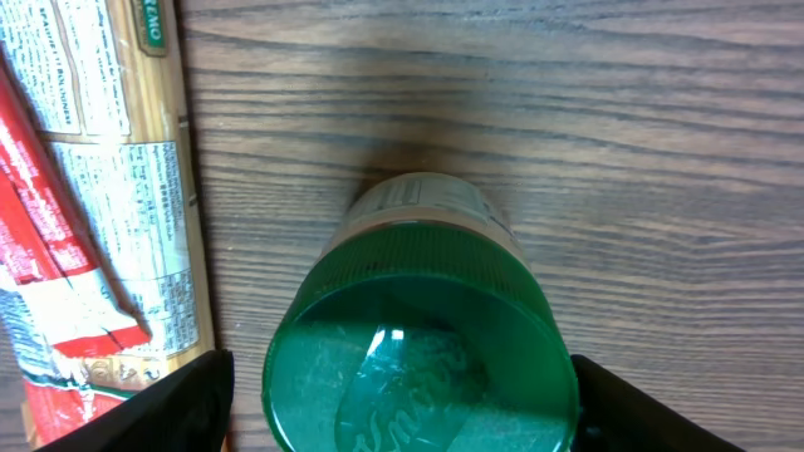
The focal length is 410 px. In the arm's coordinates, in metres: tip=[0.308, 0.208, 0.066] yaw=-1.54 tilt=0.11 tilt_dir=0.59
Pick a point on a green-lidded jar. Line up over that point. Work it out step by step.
Green-lidded jar: at (420, 365)
Spot straight below the gripper: (397, 373)
Offset right in the picture ≈ 0.005 m
Offset up in the picture ≈ 0.014 m
Picture right, in the arm's axes = (cos(yaw), sin(yaw)) = (cos(-1.54), sin(-1.54)) = (0.031, -1.000)
Picture up, in the arm's axes = (-sin(yaw), cos(yaw)) = (1.000, 0.031)
Move = offset right × picture right + offset up × picture up = 0.005 × (0.031, -1.000) + 0.014 × (1.000, 0.031) = (0.014, -0.005) m
Target = tip + move = (0.308, 0.208) + (0.014, -0.005) = (0.322, 0.203) m
Length of the move = √(0.014² + (-0.005)²) = 0.015 m
Already lined up (within 0.02 m)? 0.015 < 0.02, so yes
